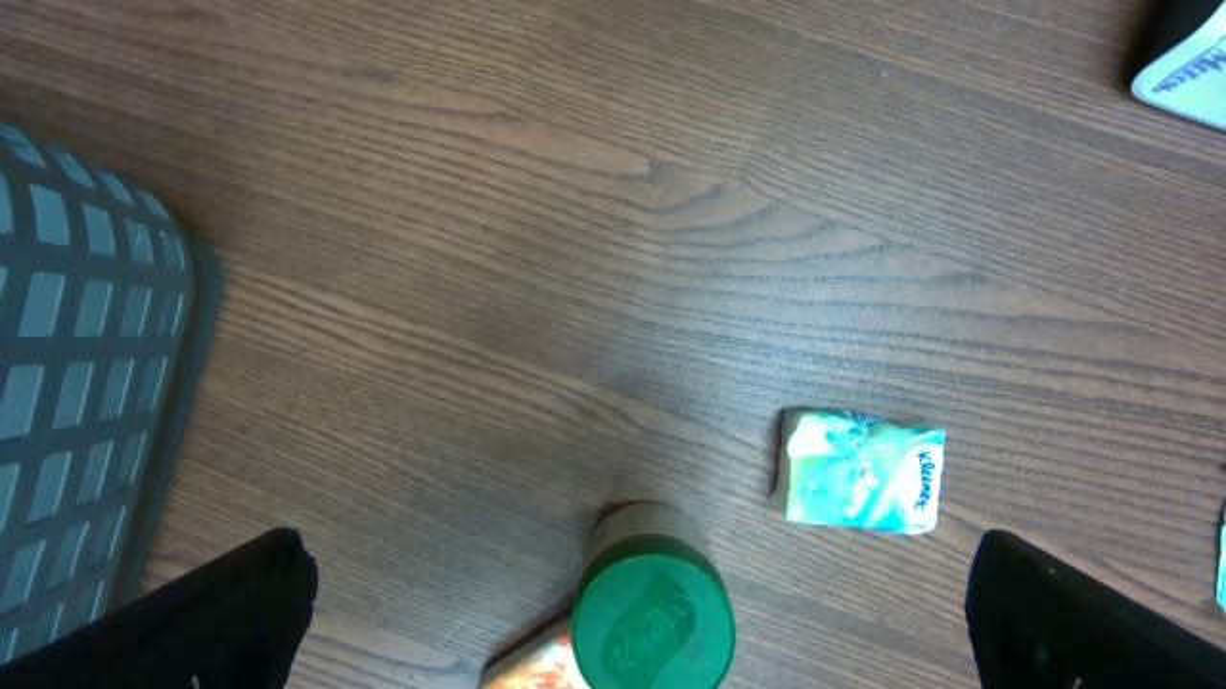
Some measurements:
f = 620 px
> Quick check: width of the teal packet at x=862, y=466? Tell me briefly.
Around 0.053 metres, I'd say.
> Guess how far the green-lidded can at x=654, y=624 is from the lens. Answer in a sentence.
I'd estimate 0.239 metres.
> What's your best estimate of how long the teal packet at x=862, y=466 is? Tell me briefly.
Somewhere around 0.075 metres.
